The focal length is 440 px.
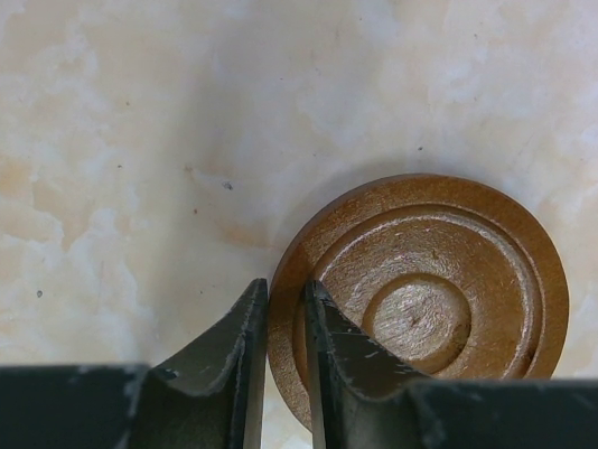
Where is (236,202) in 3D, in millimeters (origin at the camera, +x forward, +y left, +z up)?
(151, 22, 8)

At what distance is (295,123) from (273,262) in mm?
49

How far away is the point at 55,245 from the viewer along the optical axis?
0.148m

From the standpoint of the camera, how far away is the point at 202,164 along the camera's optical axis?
148mm

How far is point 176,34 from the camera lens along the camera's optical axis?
0.140 metres

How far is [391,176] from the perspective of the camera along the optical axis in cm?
15.5

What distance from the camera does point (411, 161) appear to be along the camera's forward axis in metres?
0.155

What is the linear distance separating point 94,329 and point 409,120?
134mm

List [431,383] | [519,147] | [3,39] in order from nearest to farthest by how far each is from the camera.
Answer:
[431,383], [3,39], [519,147]

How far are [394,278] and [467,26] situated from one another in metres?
0.088

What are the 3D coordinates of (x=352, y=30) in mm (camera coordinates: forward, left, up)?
(145, -17, 63)

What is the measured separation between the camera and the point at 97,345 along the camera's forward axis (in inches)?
6.13

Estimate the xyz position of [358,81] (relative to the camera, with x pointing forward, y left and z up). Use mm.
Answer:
(148, -20, 48)

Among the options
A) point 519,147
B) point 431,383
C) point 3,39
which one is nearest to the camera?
point 431,383

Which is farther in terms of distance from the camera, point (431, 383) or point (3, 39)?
point (3, 39)

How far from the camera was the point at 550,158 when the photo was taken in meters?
0.160

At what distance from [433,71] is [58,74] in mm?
123

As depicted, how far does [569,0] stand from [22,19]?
0.178 meters

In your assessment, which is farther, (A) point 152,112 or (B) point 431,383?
(A) point 152,112

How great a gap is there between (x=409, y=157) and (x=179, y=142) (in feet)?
0.259

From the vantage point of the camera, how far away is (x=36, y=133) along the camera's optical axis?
5.54 inches

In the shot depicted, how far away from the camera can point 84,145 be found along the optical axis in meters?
0.143

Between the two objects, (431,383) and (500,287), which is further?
(500,287)
